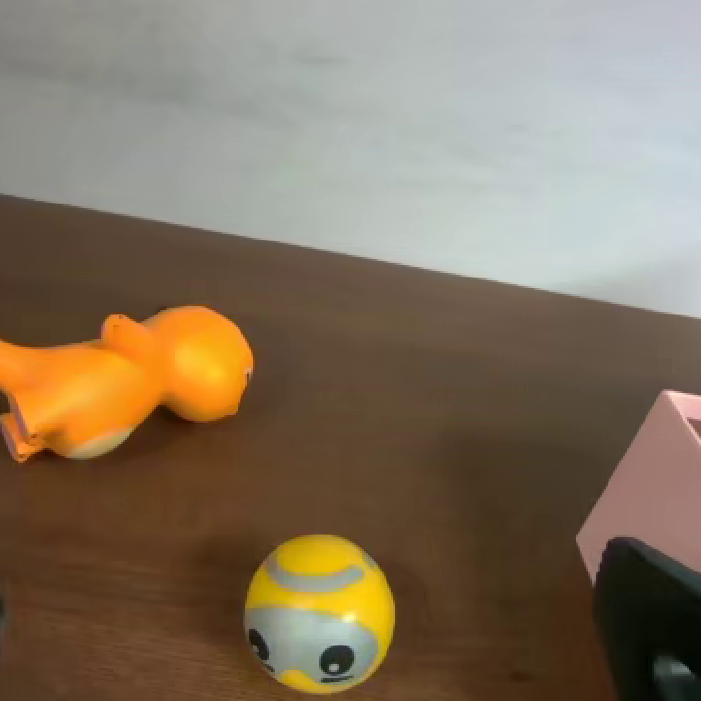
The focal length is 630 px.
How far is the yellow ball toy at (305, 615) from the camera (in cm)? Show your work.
Real span: about 5.7 cm
Opposite edges: (246, 615), (394, 615)
Span in pixels = 394 - 246 = 148 px
Depth = focal length * real span / span in pixels = 630 * 5.7 / 148 = 24.3 cm
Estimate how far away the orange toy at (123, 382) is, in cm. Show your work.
Real span: about 13.0 cm
Opposite edges: (3, 394), (252, 371)
Span in pixels = sqrt((252 - 3)^2 + (394 - 371)^2) = 250 px
Depth = focal length * real span / span in pixels = 630 * 13.0 / 250 = 32.8 cm
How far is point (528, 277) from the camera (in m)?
0.629
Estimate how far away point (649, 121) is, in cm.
54.5
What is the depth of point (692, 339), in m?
0.589
